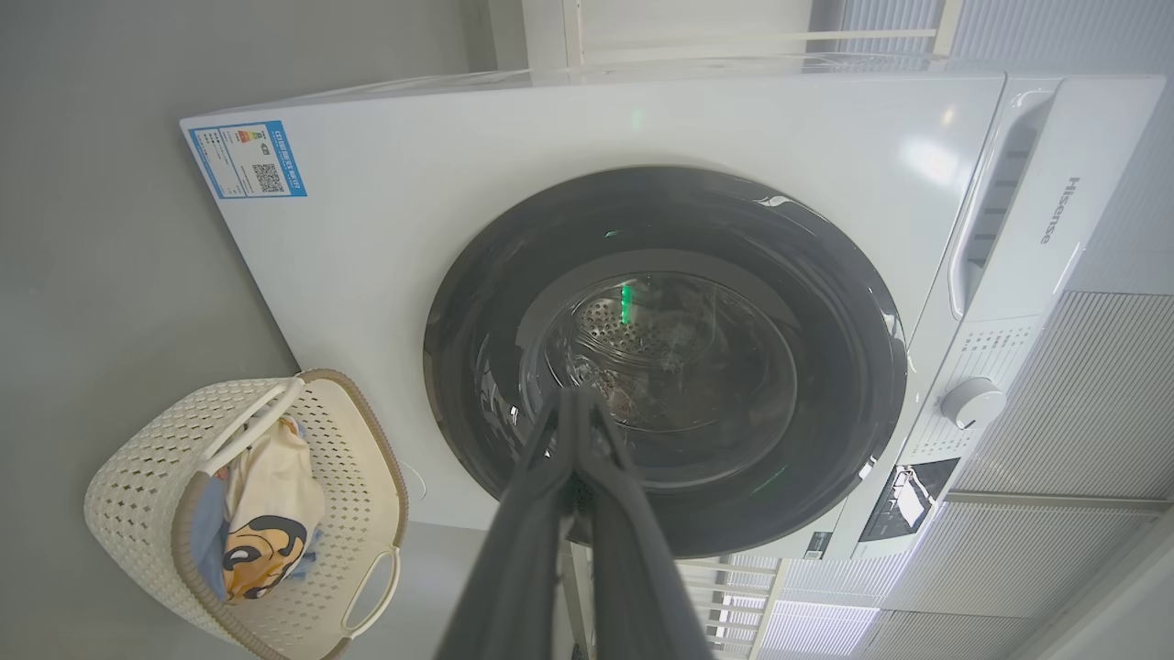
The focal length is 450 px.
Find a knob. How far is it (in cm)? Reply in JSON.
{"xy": [972, 404], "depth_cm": 41.3}
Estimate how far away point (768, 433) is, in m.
0.489
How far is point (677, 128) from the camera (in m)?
0.336
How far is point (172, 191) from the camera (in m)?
0.403
